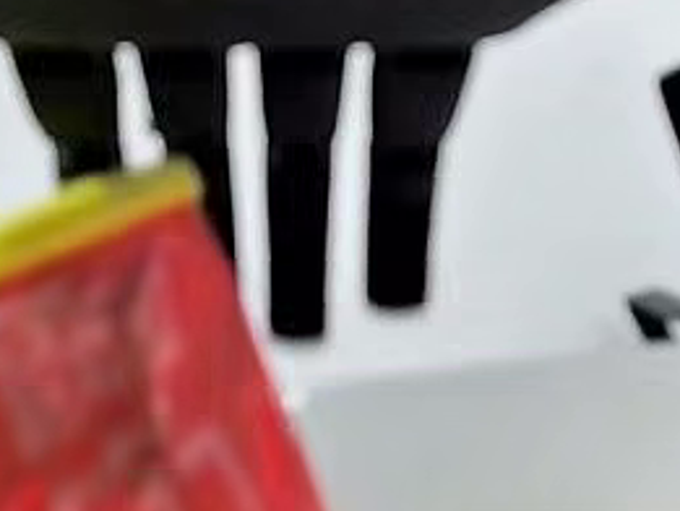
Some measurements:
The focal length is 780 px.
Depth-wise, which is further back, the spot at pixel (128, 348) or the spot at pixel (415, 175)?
The spot at pixel (128, 348).
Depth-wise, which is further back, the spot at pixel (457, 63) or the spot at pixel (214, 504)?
The spot at pixel (214, 504).
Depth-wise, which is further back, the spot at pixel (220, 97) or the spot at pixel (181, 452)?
The spot at pixel (181, 452).
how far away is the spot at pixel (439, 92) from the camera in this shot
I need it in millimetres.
113 millimetres.
